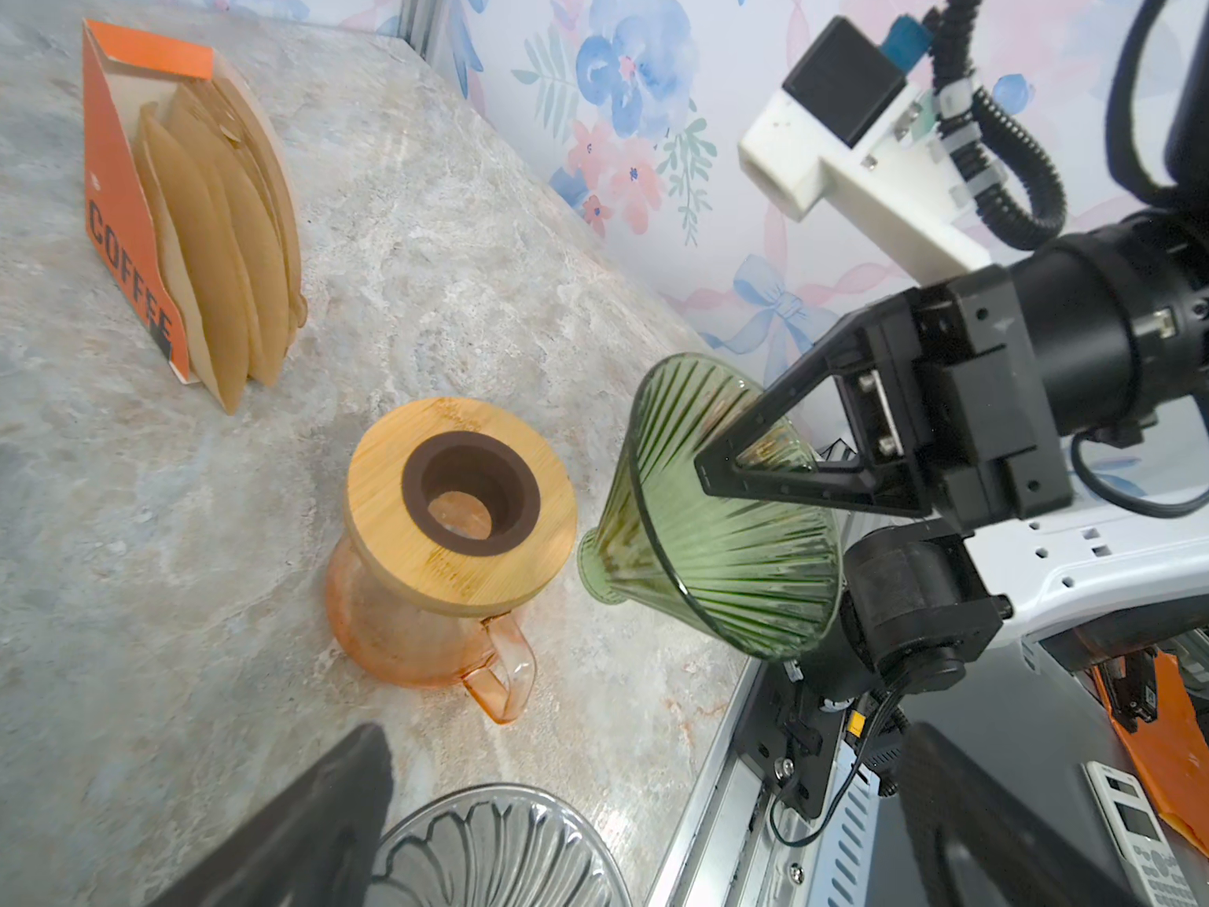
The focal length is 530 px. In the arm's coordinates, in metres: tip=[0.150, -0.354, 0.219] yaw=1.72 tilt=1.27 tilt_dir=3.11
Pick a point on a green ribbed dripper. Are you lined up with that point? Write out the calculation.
Green ribbed dripper: at (733, 564)
Where the gripper would land if it went straight down: (447, 865)
Gap right in the picture ~ 0.069 m
Gap up in the picture ~ 0.083 m
Picture right, in the arm's axes = (cos(yaw), sin(yaw)) = (cos(1.72), sin(1.72)) = (-0.149, 0.989)
Picture up, in the arm's axes = (-sin(yaw), cos(yaw)) = (-0.989, -0.149)
Move = gap right * picture right + gap up * picture up = 0.069 * (-0.149, 0.989) + 0.083 * (-0.989, -0.149) = (-0.092, 0.056) m
New position = tip + move = (0.150, -0.354) + (-0.092, 0.056) = (0.058, -0.298) m
Distance to move = sqrt((-0.092)**2 + 0.056**2) = 0.108 m
Lined up (within 0.02 m)? 0.108 >= 0.02, so no
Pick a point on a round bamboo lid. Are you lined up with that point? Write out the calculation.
Round bamboo lid: at (450, 449)
Where the gripper would land if it went straight down: (447, 865)
Gap right in the picture ~ -0.041 m
Gap up in the picture ~ 0.139 m
Picture right, in the arm's axes = (cos(yaw), sin(yaw)) = (cos(1.72), sin(1.72)) = (-0.149, 0.989)
Picture up, in the arm's axes = (-sin(yaw), cos(yaw)) = (-0.989, -0.149)
Move = gap right * picture right + gap up * picture up = -0.041 * (-0.149, 0.989) + 0.139 * (-0.989, -0.149) = (-0.131, -0.061) m
New position = tip + move = (0.150, -0.354) + (-0.131, -0.061) = (0.019, -0.415) m
Distance to move = sqrt((-0.131)**2 + (-0.061)**2) = 0.145 m
Lined up (within 0.02 m)? 0.145 >= 0.02, so no
